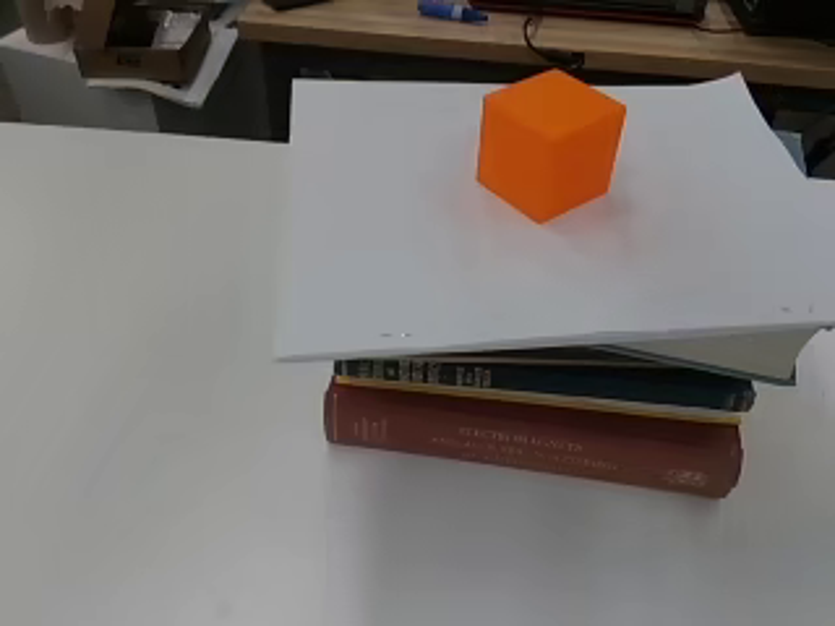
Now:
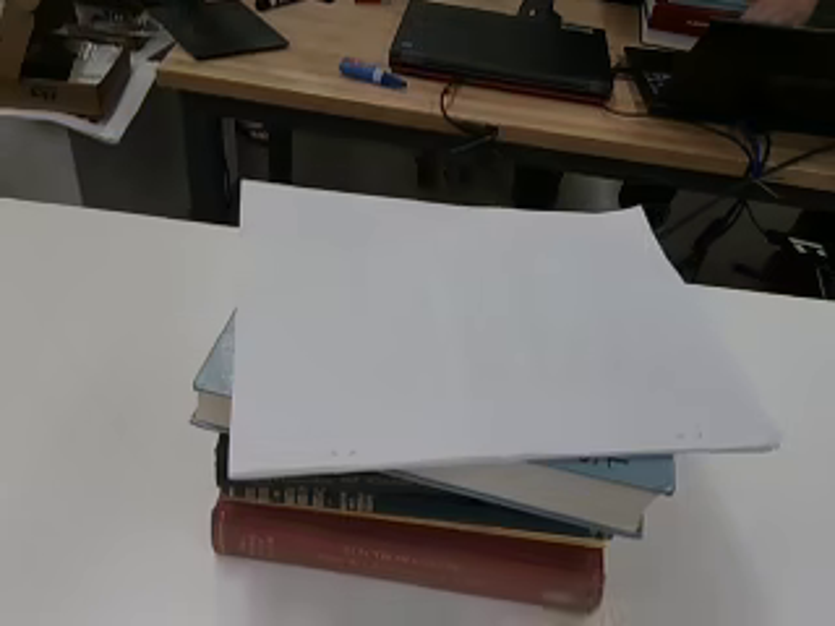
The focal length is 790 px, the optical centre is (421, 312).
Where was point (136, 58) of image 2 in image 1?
[215, 25]
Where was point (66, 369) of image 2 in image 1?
[171, 279]
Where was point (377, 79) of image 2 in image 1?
[456, 15]
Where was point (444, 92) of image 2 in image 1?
[527, 23]
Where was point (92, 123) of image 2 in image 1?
[176, 89]
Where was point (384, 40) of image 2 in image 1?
out of view
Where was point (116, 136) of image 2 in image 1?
[199, 100]
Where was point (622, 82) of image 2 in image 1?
[714, 4]
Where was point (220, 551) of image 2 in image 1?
[333, 439]
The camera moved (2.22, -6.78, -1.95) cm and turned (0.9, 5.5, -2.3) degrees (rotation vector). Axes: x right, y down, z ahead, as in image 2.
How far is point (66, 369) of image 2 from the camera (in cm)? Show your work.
Match in image 1: (171, 279)
Lens distortion: small
Without the rotation = (171, 279) rotated by (-0.9, -5.5, 2.3) degrees = (86, 279)
Shift in y = 279 - 369 = -90 px
Pixels from centre = 279 - 312 = -33 px
Depth = (focal length * move down - pixels from centre * move ahead) / shift = (790 * (-6.78) - (-33) * (-1.95)) / (-90) = (-5356.2 - 64.35) / (-90) = -5420.55 / (-90) = 60.2 cm
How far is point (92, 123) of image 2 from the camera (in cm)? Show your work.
Match in image 1: (176, 89)
Lens distortion: small
Without the rotation = (176, 89) rotated by (-0.9, -5.5, 2.3) degrees = (101, 83)
Shift in y = 83 - 123 = -40 px
Pixels from centre = 83 - 312 = -229 px
Depth = (focal length * move down - pixels from centre * move ahead) / shift = (790 * (-6.78) - (-229) * (-1.95)) / (-40) = (-5356.2 - 446.55) / (-40) = -5802.75 / (-40) = 145.1 cm
